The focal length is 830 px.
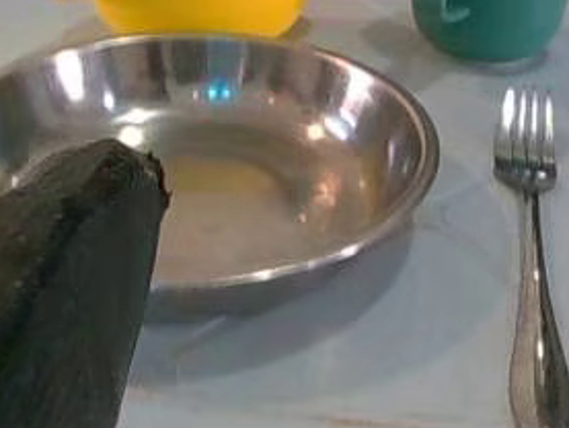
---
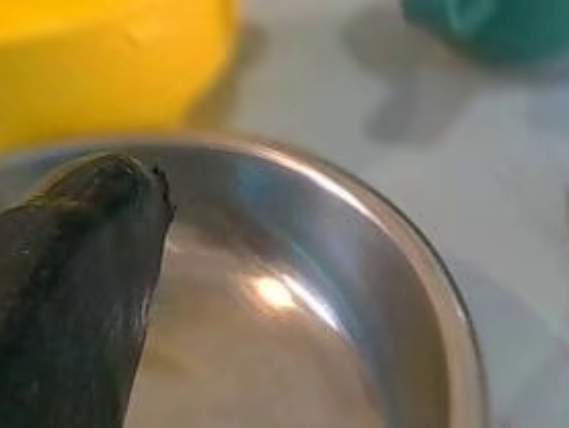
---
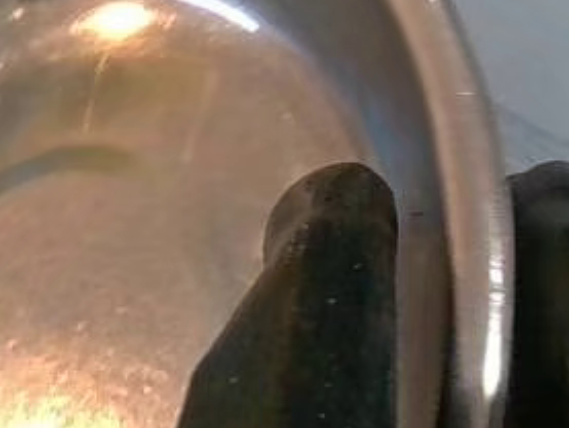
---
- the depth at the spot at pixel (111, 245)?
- Approximately 5.5 inches.
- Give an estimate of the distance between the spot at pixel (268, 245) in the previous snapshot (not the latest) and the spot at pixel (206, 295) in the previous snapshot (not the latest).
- Approximately 0.7 inches.
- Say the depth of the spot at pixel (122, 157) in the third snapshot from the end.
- Approximately 3.7 inches.
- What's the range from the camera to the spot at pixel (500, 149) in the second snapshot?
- Approximately 8.7 inches.
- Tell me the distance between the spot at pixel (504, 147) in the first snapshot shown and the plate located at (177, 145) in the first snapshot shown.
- Approximately 4.7 inches.
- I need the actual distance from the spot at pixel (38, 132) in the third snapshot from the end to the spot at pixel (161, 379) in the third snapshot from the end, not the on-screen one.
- Approximately 4.7 inches.
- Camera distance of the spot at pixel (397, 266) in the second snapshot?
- Approximately 6.2 inches.
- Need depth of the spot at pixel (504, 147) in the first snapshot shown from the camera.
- Approximately 12.0 inches.
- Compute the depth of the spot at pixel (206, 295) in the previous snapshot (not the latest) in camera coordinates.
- Approximately 7.4 inches.
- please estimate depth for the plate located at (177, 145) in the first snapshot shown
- Approximately 12.2 inches.
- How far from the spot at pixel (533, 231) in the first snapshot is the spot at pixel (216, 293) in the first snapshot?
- Approximately 4.3 inches.
